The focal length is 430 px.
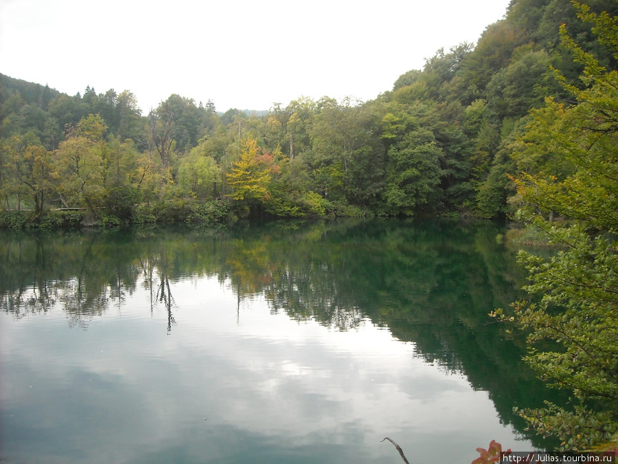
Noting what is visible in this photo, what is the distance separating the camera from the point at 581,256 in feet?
13.8

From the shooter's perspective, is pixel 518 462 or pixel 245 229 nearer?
pixel 518 462

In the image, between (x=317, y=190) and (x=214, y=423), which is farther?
(x=317, y=190)

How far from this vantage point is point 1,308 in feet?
37.2

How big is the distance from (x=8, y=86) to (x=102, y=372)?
73185 millimetres

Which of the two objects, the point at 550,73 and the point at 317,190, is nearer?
the point at 550,73

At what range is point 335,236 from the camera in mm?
27656

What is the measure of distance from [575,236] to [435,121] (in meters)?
43.2

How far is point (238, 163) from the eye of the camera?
3706 cm

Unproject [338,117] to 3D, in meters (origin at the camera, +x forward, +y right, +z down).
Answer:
(43.31, 3.00, -11.45)

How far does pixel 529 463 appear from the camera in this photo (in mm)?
2531

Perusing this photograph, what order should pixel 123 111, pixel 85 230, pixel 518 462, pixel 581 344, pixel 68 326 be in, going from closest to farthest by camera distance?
pixel 518 462
pixel 581 344
pixel 68 326
pixel 85 230
pixel 123 111

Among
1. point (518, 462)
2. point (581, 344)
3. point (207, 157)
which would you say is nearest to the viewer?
point (518, 462)

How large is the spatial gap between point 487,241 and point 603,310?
21.7 metres

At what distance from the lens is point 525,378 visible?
7.43m

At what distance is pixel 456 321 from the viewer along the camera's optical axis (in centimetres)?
1058

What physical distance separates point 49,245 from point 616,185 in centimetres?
2533

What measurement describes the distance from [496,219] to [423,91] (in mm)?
18834

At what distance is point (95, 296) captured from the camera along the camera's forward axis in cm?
1273

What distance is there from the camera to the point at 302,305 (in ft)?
39.8

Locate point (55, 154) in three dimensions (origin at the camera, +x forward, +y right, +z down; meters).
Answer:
(31.56, -18.58, -5.68)

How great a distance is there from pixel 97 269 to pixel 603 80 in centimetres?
1664

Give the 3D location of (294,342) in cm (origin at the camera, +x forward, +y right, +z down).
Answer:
(913, -31, 234)
